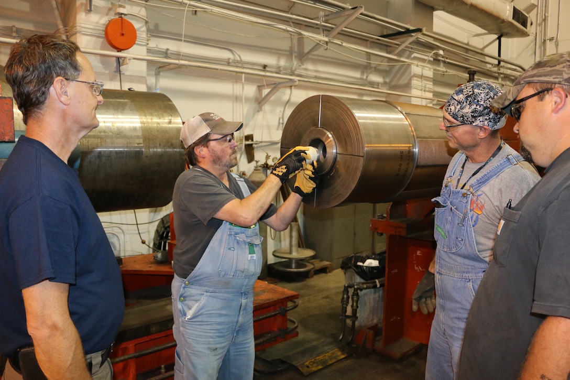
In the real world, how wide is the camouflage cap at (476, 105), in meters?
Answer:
about 0.18 metres
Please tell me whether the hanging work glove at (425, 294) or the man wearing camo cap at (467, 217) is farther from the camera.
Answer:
the hanging work glove
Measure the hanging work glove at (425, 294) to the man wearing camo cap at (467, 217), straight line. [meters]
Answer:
about 0.65 metres
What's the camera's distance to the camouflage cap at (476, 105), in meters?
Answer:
about 1.84 metres
